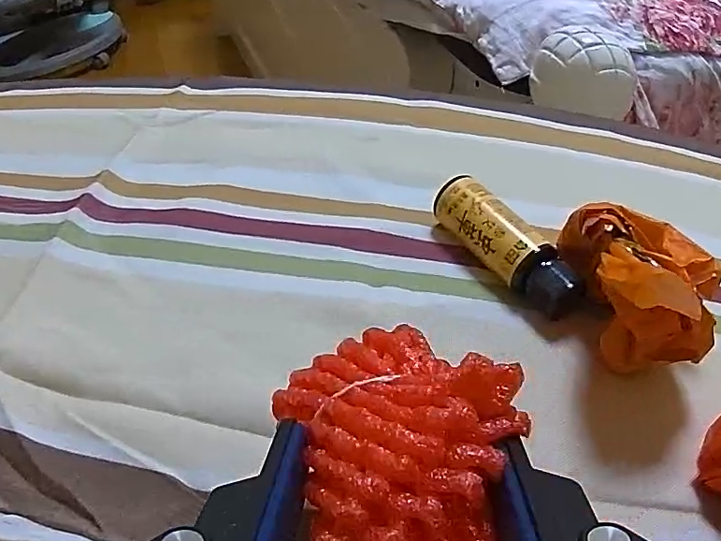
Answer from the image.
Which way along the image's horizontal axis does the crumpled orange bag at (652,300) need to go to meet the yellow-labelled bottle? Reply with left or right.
left
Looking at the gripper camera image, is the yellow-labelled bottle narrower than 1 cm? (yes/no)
No
